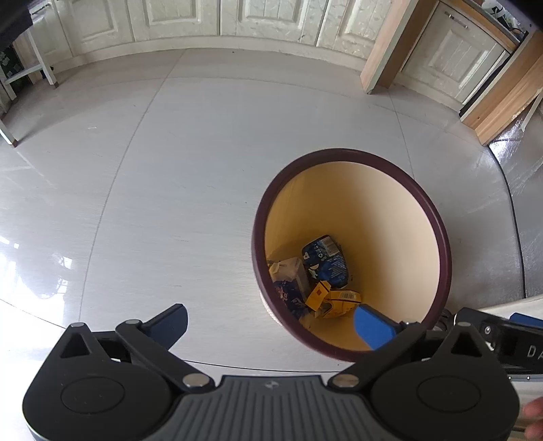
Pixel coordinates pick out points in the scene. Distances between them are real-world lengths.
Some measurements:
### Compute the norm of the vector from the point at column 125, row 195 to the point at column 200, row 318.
About 12.8 inches.

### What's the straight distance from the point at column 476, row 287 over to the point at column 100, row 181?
About 40.9 inches.

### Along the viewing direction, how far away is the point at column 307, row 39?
About 25.6 inches.

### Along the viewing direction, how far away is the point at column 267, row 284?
About 9.1 inches.

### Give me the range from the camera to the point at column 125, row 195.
About 19.7 inches.

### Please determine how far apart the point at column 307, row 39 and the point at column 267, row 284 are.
About 34.5 inches.

